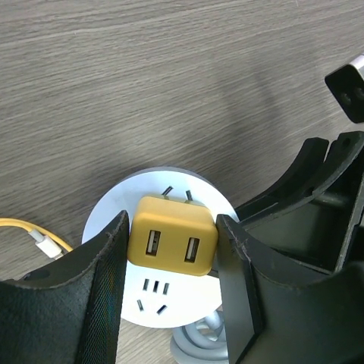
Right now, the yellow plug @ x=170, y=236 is 0.7in from the gripper tips.
